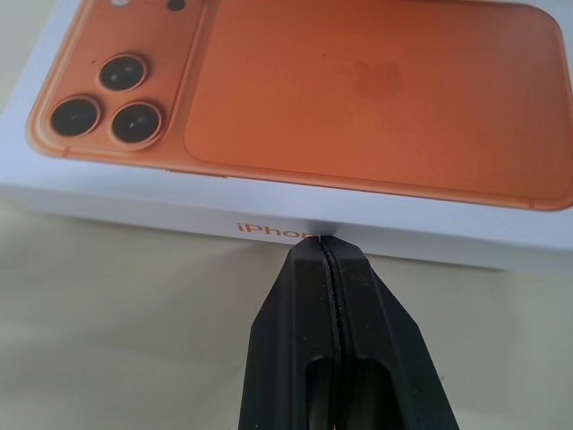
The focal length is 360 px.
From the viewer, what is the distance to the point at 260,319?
0.066 m

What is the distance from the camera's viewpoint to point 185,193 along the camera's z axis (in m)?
0.089

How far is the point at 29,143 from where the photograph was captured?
94 millimetres

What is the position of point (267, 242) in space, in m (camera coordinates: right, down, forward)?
(-0.006, 0.008, 0.114)

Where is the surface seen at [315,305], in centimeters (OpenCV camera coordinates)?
(0.5, 1.6, 6.5)

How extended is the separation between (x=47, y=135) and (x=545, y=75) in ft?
0.455

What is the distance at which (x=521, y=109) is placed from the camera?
3.70 inches

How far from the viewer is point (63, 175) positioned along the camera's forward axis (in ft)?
0.299

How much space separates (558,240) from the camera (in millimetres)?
84

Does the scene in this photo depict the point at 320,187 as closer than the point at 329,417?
No

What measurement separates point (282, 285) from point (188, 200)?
3.4 cm

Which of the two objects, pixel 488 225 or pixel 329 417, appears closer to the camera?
pixel 329 417

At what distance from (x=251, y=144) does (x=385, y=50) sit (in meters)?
0.047

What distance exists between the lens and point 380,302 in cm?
6.6

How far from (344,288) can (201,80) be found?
69mm

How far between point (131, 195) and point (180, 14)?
5.8 cm

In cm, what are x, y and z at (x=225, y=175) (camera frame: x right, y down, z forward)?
(-1.6, -1.0, 8.9)

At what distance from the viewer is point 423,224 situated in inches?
3.32

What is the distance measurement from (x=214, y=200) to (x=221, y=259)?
3.3 centimetres

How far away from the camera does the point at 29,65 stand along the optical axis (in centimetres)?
10.3
